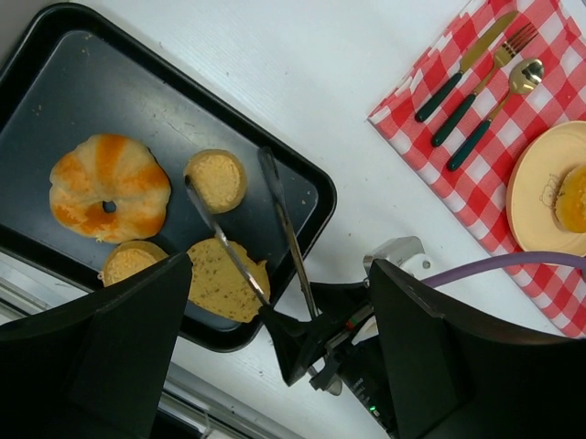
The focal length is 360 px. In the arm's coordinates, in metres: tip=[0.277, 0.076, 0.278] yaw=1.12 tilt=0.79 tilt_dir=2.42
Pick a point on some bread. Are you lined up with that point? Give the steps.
Bread: at (111, 168)
Going straight down, the gripper lands at: (228, 210)
Offset right in the picture ≈ -0.106 m
Offset up in the picture ≈ 0.041 m
Picture right, in the arm's axes = (cos(yaw), sin(yaw)) = (cos(1.12), sin(1.12)) = (0.436, 0.900)
Picture up, in the arm's axes = (-sin(yaw), cos(yaw)) = (-0.900, 0.436)
Move = offset right * picture right + offset up * picture up = -0.106 * (0.436, 0.900) + 0.041 * (-0.900, 0.436) = (-0.083, -0.078) m
New position = tip + move = (0.277, 0.076) + (-0.083, -0.078) = (0.194, -0.002) m
Length of the move = sqrt((-0.083)^2 + (-0.078)^2) = 0.114 m
Lined up (within 0.02 m)? 0.114 >= 0.02, so no
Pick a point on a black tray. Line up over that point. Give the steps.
Black tray: at (78, 80)
Going straight down, the gripper lands at: (228, 210)
Offset right in the picture ≈ -0.142 m
Offset up in the picture ≈ 0.128 m
Picture right, in the arm's axes = (cos(yaw), sin(yaw)) = (cos(1.12), sin(1.12)) = (0.436, 0.900)
Picture up, in the arm's axes = (-sin(yaw), cos(yaw)) = (-0.900, 0.436)
Move = offset right * picture right + offset up * picture up = -0.142 * (0.436, 0.900) + 0.128 * (-0.900, 0.436) = (-0.177, -0.072) m
New position = tip + move = (0.277, 0.076) + (-0.177, -0.072) = (0.100, 0.004) m
Length of the move = sqrt((-0.177)^2 + (-0.072)^2) = 0.191 m
Lined up before moving (within 0.02 m)? 0.191 >= 0.02, so no
